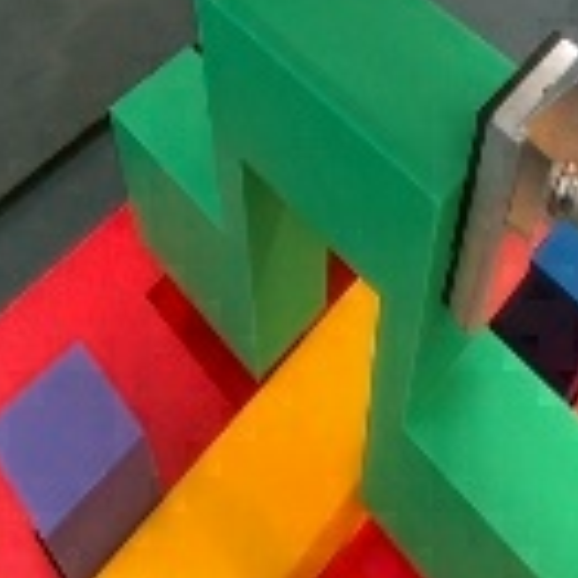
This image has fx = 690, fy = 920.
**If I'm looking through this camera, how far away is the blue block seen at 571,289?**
7.6 inches

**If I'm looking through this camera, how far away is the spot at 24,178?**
14.3 inches

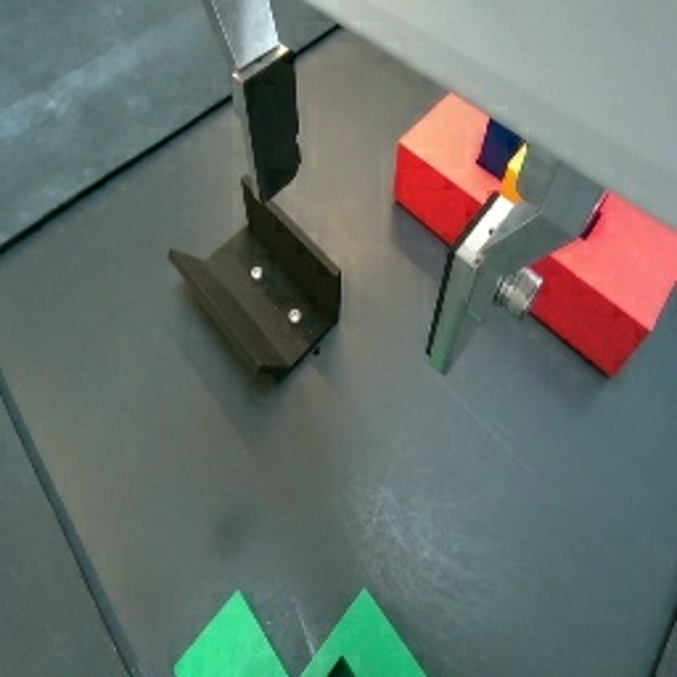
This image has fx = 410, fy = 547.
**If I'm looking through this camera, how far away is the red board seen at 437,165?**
14.4 inches

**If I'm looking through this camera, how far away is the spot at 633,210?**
13.4 inches

